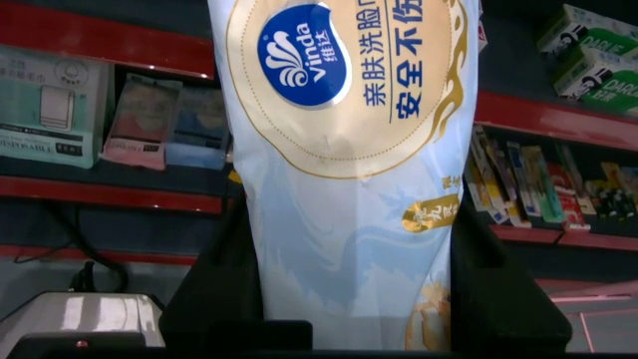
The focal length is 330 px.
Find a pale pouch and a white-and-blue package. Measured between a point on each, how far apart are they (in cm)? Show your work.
Pale pouch: pixel (150, 98), depth: about 70.7 cm
White-and-blue package: pixel (195, 148), depth: about 67.9 cm
Difference in the image plane: about 15.7 cm
Depth difference = 70.7 - 67.9 = 2.8 cm
Distance = sqrt(difference in the image plane^2 + depth difference^2) = sqrt(15.7^2 + 2.8^2) = 15.9 cm
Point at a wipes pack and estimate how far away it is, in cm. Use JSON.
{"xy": [56, 96], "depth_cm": 60.5}
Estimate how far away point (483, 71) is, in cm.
39.8
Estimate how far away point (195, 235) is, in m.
1.050
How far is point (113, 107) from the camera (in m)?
0.676
